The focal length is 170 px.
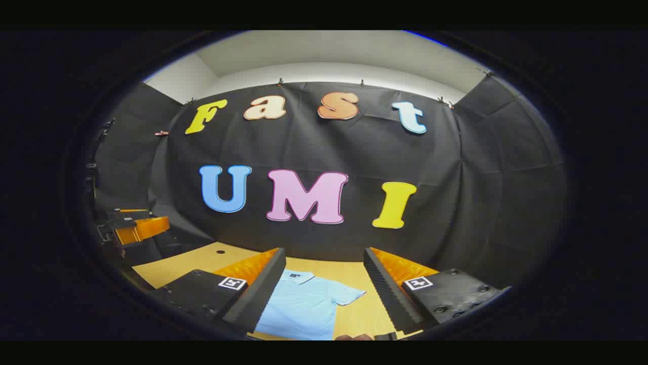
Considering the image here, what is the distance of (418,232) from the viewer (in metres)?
0.754

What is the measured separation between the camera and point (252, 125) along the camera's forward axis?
0.745 m

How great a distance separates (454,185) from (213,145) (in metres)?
1.343

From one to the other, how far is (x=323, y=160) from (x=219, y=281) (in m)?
0.716

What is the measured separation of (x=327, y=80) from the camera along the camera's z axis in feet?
2.857

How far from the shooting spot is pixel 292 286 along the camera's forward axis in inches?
22.81

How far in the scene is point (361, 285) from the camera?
63.8cm

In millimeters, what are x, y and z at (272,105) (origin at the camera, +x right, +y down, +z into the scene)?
(-283, -501, 745)

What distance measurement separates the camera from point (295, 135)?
0.744 m

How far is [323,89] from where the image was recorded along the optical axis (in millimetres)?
740

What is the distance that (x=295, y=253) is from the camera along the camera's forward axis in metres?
0.819

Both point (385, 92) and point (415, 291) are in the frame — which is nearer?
point (415, 291)

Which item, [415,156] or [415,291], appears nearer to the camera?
[415,291]

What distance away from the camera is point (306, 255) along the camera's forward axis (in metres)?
0.820

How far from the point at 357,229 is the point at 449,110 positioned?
102.8 centimetres

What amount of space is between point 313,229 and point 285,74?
1141 mm

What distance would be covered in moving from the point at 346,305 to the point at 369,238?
41.6 cm

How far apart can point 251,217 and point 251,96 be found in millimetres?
784

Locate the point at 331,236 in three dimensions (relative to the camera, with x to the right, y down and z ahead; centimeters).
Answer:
(3.7, 29.3, 79.1)

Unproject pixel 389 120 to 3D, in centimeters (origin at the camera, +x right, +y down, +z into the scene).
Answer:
(33.4, -38.3, 72.3)
